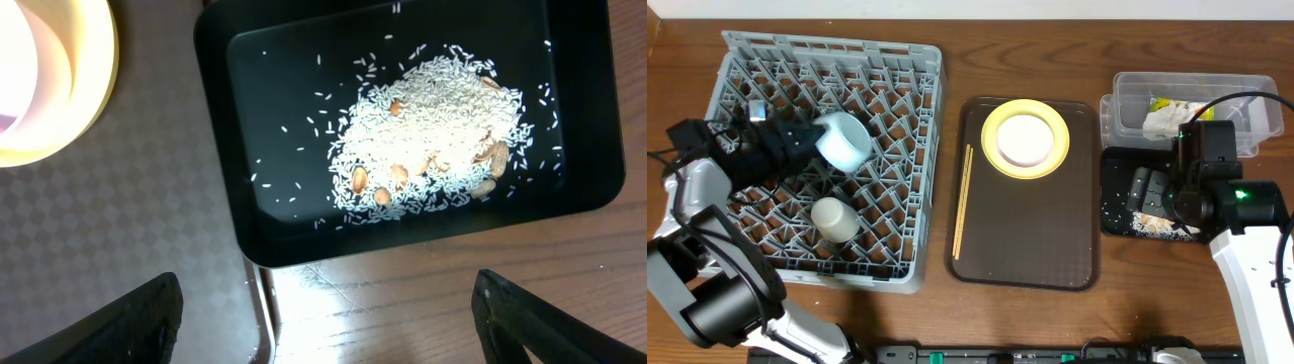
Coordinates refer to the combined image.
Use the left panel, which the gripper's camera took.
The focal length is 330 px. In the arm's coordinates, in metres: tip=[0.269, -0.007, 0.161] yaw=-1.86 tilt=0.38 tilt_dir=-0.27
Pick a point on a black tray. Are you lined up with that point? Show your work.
Black tray: pixel (227, 152)
Spot straight below the gripper: (323, 212)
Gap right in the picture ≈ -0.068 m
Gap up in the picture ≈ 0.047 m
Picture right, in the arm's axes = (cos(yaw), sin(yaw)) = (cos(-1.86), sin(-1.86)) = (-0.285, -0.958)
Picture up, in the arm's axes = (-sin(yaw), cos(yaw)) = (0.958, -0.285)
Move = gap right × picture right + gap up × picture up = -0.068 × (-0.285, -0.958) + 0.047 × (0.958, -0.285) = (0.064, 0.052) m
Target = tip + move = (0.269, -0.007) + (0.064, 0.052) = (0.333, 0.045) m
Distance to move = √(0.064² + 0.052²) = 0.082 m
Lined up (within 0.02 m)? 0.082 ≥ 0.02, so no
